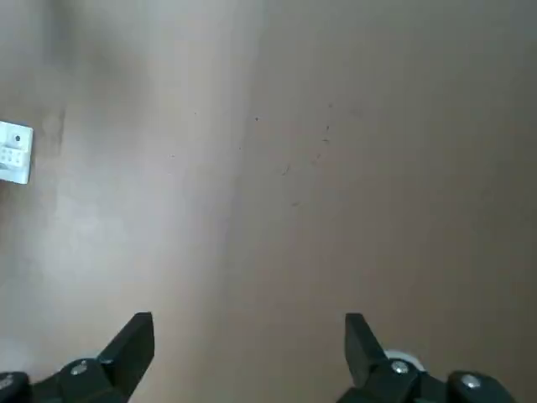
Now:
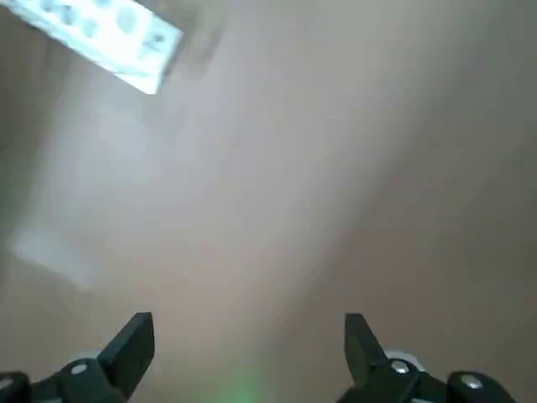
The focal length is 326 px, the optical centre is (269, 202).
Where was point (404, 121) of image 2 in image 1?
[226, 139]
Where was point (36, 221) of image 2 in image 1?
out of view
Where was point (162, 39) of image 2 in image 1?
[19, 137]
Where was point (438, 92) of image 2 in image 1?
[242, 109]
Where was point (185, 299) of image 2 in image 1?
hidden
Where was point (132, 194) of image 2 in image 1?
[34, 272]
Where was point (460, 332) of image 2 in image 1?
[352, 300]
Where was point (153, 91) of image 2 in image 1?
[24, 181]
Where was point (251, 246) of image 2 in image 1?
[147, 284]
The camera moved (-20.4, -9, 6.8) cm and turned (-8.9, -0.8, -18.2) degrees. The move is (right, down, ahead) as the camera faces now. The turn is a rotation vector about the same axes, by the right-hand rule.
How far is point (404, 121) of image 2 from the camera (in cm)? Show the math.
Match in image 1: (226, 139)
Lens distortion: small
Without the rotation = (226, 139) rotated by (8.9, 0.8, 18.2) degrees = (260, 75)
Disparity in x = 260 - 404 = -144 px
Pixels from centre = 260 - 269 = -9 px
Depth = (focal length * move right - pixels from centre * move ahead) / disparity = (326 * (-20.4) - (-9) * 6.8) / (-144) = (-6650.4 - (-61.2)) / (-144) = -6589.2 / (-144) = 45.8 cm
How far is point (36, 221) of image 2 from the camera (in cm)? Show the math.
Match in image 1: out of view, so can't triangulate
Estimated depth ≈ 56.7 cm
